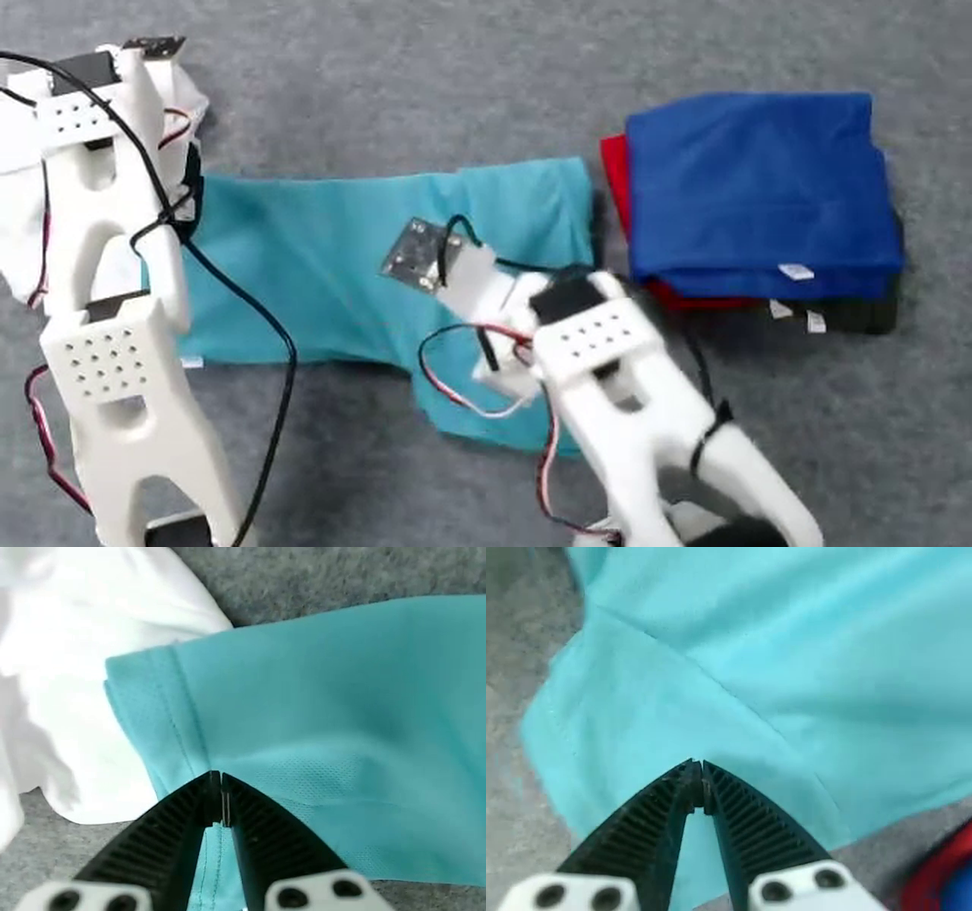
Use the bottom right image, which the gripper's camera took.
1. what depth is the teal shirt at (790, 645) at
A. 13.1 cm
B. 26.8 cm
A
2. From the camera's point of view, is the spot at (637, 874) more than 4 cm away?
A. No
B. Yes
B
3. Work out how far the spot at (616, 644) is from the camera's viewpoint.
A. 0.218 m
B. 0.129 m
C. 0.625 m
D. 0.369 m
B
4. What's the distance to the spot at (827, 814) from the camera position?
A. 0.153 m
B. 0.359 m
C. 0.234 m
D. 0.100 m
A
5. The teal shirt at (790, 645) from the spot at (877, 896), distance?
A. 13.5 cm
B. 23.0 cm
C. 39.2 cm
A
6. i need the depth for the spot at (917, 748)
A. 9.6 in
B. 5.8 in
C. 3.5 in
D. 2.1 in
B
